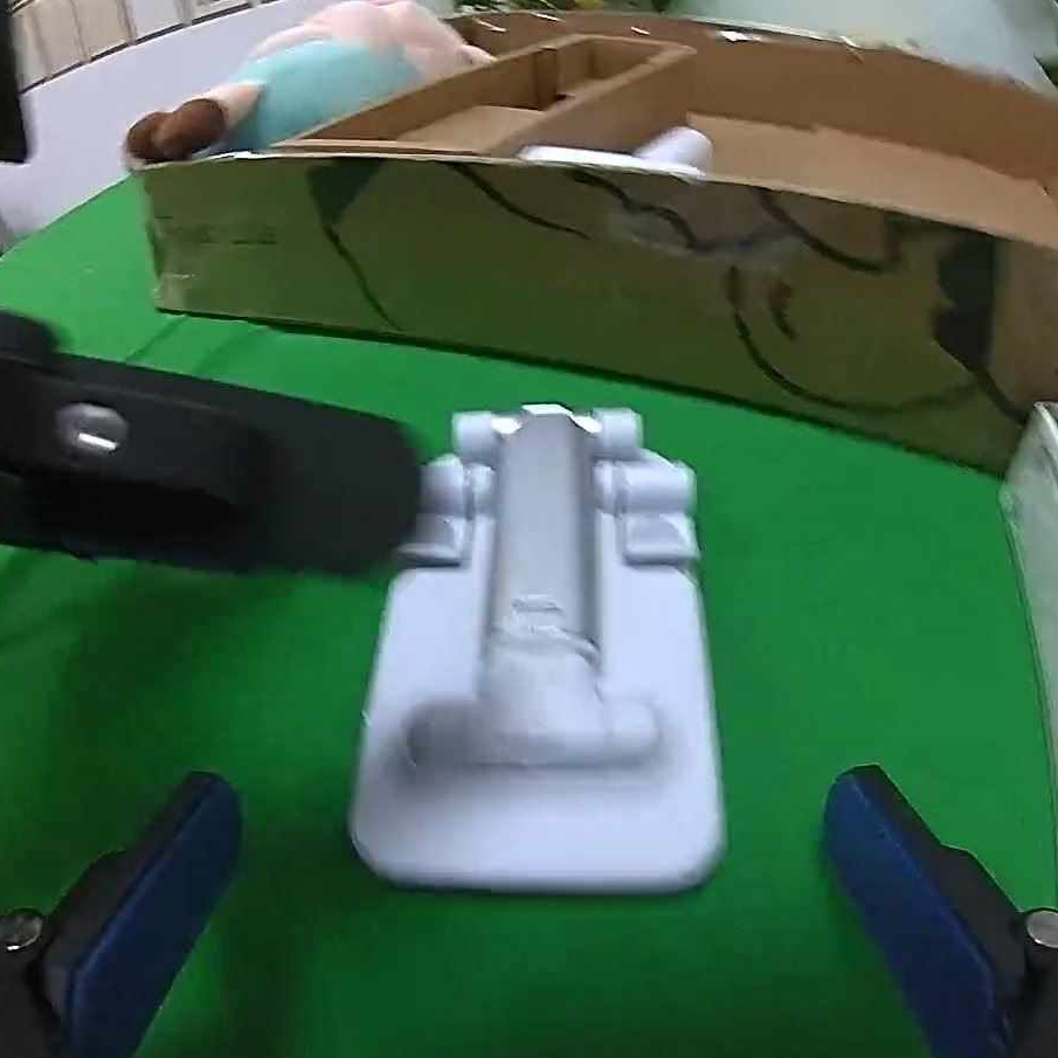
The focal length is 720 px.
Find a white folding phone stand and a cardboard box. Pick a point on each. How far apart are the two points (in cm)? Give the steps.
White folding phone stand: pixel (538, 745), depth ≈ 12.2 cm
Cardboard box: pixel (908, 249), depth ≈ 13.4 cm
Gap across the image ≈ 13.2 cm
Depth gap = 13.4 - 12.2 = 1.2 cm
Total distance = √(gap across the image² + depth gap²) = √(13.2² + 1.2²) = 13.3 cm
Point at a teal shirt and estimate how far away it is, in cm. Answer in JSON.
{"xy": [317, 80], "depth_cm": 22.2}
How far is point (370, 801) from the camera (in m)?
0.122
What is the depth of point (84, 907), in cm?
6.8
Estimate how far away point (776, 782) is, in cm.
12.6
